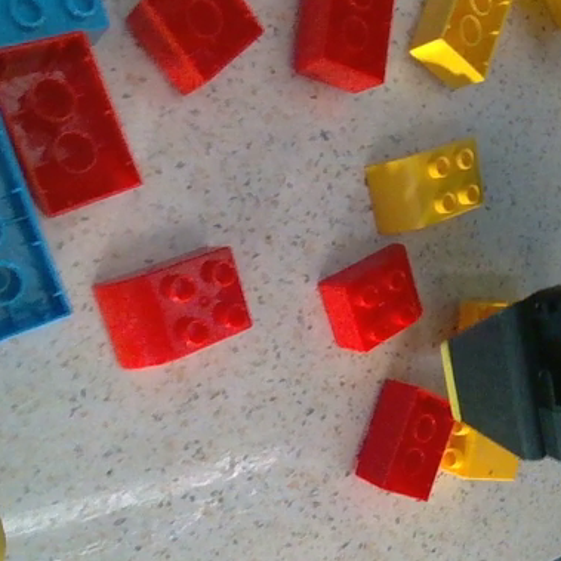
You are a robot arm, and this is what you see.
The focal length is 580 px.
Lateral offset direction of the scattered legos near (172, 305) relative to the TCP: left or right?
left
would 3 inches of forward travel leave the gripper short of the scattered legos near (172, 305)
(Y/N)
Y
